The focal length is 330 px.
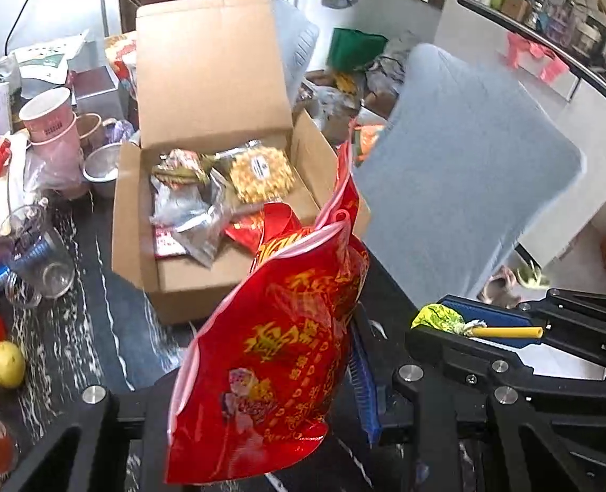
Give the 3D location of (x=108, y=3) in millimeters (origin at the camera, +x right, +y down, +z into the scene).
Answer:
(-563, -690, 614)

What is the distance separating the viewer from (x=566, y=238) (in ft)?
3.94

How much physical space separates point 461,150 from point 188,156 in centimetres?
52.1

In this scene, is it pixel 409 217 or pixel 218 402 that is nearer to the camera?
pixel 218 402

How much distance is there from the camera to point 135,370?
1.040 ft

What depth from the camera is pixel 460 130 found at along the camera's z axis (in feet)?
1.91

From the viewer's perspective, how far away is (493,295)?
4.212 ft

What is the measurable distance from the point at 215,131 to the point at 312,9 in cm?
174.5

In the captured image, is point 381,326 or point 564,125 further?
point 564,125

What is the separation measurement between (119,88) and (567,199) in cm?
168.8

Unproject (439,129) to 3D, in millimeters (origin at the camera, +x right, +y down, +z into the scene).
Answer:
(289, -240, 611)

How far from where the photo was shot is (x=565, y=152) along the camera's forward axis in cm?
43.5

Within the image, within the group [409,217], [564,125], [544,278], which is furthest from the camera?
[544,278]

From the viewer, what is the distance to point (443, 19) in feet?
4.04

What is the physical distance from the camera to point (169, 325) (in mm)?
357

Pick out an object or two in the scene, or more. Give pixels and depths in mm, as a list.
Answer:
- crinkly red foil snack bag [277,356]: 78 mm

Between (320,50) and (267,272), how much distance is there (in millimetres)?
2280

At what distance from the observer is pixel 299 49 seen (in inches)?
20.99
